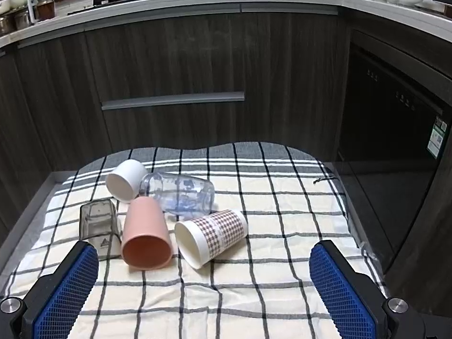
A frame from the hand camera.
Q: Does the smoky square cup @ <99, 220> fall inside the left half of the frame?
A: yes
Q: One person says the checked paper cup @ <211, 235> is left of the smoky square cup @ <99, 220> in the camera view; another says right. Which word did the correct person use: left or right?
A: right
